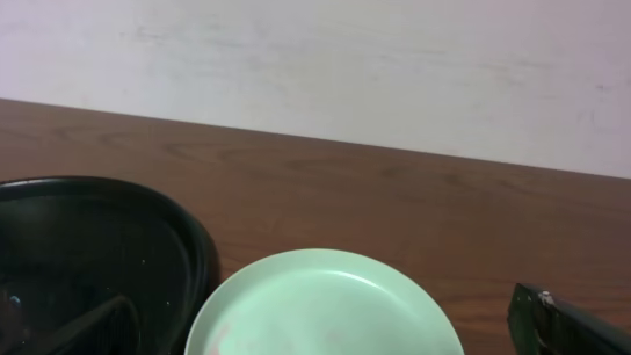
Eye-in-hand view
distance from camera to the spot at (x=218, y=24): 57.3 cm
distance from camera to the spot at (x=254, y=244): 38.6 cm
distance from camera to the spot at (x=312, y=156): 57.6 cm
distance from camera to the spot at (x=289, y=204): 45.4 cm
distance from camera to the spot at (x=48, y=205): 40.8 cm
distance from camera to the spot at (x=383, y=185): 51.4 cm
